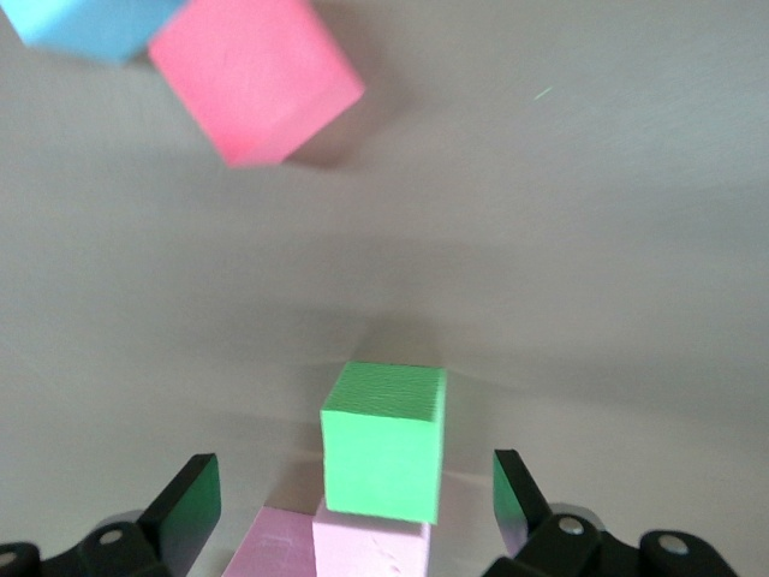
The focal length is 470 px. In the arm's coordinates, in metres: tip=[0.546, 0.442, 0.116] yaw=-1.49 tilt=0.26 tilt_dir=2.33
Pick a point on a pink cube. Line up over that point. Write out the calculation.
Pink cube: at (276, 547)
Where the gripper would land: (407, 335)
Gap right in the picture ≈ -0.082 m
Gap up in the picture ≈ -0.143 m
Picture right, in the arm's axes = (cos(yaw), sin(yaw)) = (cos(-1.49), sin(-1.49)) = (0.081, -0.997)
Picture up, in the arm's axes = (-sin(yaw), cos(yaw)) = (0.997, 0.081)
Move = gap right × picture right + gap up × picture up = -0.082 × (0.081, -0.997) + (-0.143) × (0.997, 0.081) = (-0.149, 0.070) m
Goal = tip + move = (0.546, 0.442) + (-0.149, 0.070) = (0.397, 0.512) m
Distance to move = √((-0.149)² + 0.070²) = 0.165 m
Lined up to begin with (within 0.02 m)? 0.165 ≥ 0.02, so no
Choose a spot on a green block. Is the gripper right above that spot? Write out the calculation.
Green block: at (382, 411)
Where the gripper would land: (407, 335)
Gap right in the picture ≈ -0.005 m
Gap up in the picture ≈ -0.022 m
Picture right, in the arm's axes = (cos(yaw), sin(yaw)) = (cos(-1.49), sin(-1.49)) = (0.081, -0.997)
Picture up, in the arm's axes = (-sin(yaw), cos(yaw)) = (0.997, 0.081)
Move = gap right × picture right + gap up × picture up = -0.005 × (0.081, -0.997) + (-0.022) × (0.997, 0.081) = (-0.022, 0.003) m
Goal = tip + move = (0.546, 0.442) + (-0.022, 0.003) = (0.524, 0.445) m
Distance to move = √((-0.022)² + 0.003²) = 0.022 m
Lined up (within 0.02 m)? 0.022 ≥ 0.02, so no
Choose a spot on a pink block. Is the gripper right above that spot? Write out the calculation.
Pink block: at (257, 69)
Where the gripper would land: (407, 335)
Gap right in the picture ≈ -0.053 m
Gap up in the picture ≈ 0.139 m
Picture right, in the arm's axes = (cos(yaw), sin(yaw)) = (cos(-1.49), sin(-1.49)) = (0.081, -0.997)
Picture up, in the arm's axes = (-sin(yaw), cos(yaw)) = (0.997, 0.081)
Move = gap right × picture right + gap up × picture up = -0.053 × (0.081, -0.997) + 0.139 × (0.997, 0.081) = (0.134, 0.064) m
Goal = tip + move = (0.546, 0.442) + (0.134, 0.064) = (0.680, 0.506) m
Distance to move = √(0.134² + 0.064²) = 0.148 m
Lined up (within 0.02 m)? 0.148 ≥ 0.02, so no
